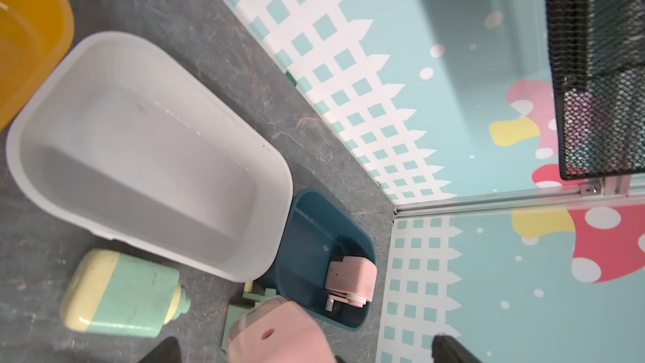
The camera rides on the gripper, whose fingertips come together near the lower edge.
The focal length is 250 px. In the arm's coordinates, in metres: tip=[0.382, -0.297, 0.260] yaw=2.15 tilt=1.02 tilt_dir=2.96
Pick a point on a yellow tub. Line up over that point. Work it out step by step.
Yellow tub: pixel (3, 30)
Where the gripper would land: (304, 353)
Error right in the image ~ -0.108 m
Error up in the image ~ 0.207 m
Image right, in the arm's axes = (cos(yaw), sin(yaw)) = (cos(2.15), sin(2.15)) = (-0.547, 0.837)
Image up, in the arm's axes = (-sin(yaw), cos(yaw)) = (-0.837, -0.547)
Move = error right * image right + error up * image up = -0.108 * (-0.547, 0.837) + 0.207 * (-0.837, -0.547) = (-0.114, -0.204) m
New position = tip + move = (0.382, -0.297) + (-0.114, -0.204) = (0.268, -0.501) m
Distance to move = sqrt((-0.114)**2 + (-0.204)**2) = 0.234 m
Already lined up (within 0.02 m)? 0.234 >= 0.02, so no
